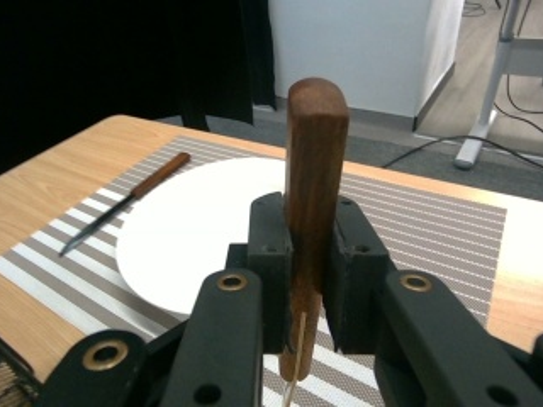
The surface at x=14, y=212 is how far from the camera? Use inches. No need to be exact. 18 in
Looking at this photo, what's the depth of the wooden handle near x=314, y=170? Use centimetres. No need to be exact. 8 cm
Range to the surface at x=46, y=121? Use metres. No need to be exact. 1.21 m
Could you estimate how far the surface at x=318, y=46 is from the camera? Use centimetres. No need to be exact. 180 cm
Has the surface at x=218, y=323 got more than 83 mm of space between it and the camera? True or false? False
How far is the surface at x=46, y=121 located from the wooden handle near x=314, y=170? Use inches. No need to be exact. 54 in
